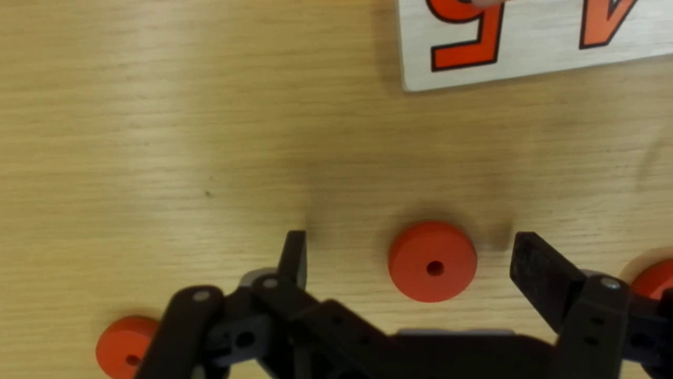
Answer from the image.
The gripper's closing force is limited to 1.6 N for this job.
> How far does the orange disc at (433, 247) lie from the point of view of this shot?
about 6.2 inches
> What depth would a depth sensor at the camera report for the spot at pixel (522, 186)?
about 6.2 inches
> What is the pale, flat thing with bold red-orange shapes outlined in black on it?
It looks like a flat board or panel printed with numbers.
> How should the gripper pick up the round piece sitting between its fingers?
Grip it gently by opposite sides.
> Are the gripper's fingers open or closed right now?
The gripper's fingers are open.
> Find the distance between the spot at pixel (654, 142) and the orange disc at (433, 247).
about 3.7 inches
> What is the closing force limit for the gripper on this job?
The closing force limit is 1.6 N.
